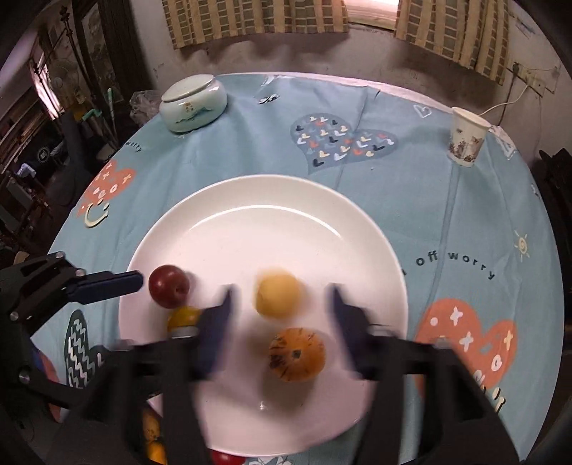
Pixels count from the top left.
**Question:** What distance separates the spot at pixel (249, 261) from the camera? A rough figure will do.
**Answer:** 8 in

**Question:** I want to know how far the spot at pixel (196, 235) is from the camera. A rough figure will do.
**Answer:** 9 in

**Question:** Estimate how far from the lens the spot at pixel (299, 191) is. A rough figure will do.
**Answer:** 8 in

